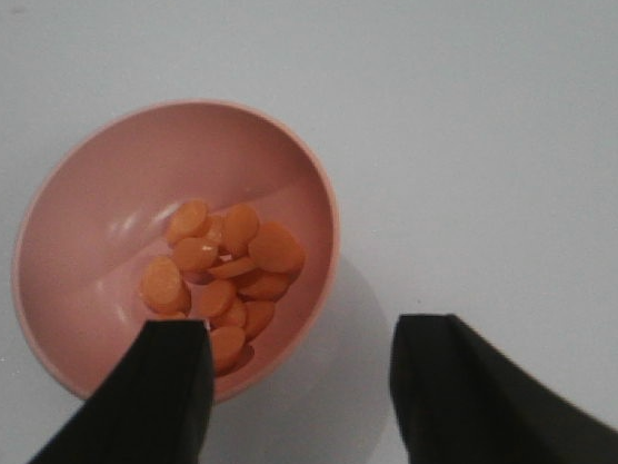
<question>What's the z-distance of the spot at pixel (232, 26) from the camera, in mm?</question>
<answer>Looks like 348 mm.</answer>
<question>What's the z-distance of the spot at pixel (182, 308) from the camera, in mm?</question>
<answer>Looks like 264 mm.</answer>
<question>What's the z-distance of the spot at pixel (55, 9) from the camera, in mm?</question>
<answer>Looks like 367 mm.</answer>
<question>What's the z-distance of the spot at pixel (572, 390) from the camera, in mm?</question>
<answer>Looks like 251 mm.</answer>
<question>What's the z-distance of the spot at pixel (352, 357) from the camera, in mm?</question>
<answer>Looks like 262 mm.</answer>
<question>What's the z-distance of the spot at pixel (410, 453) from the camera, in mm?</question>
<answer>Looks like 99 mm.</answer>
